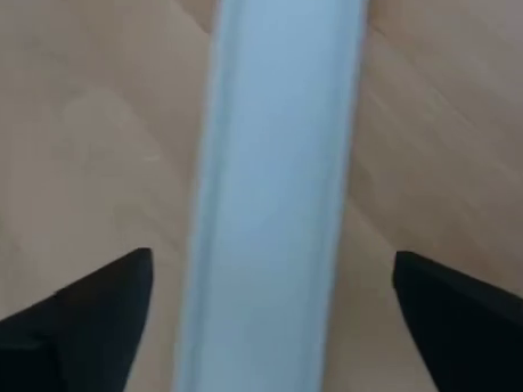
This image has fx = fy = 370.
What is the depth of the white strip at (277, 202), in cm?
14.2
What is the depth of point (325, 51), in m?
0.134
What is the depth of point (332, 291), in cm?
13.0
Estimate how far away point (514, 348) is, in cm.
6.4
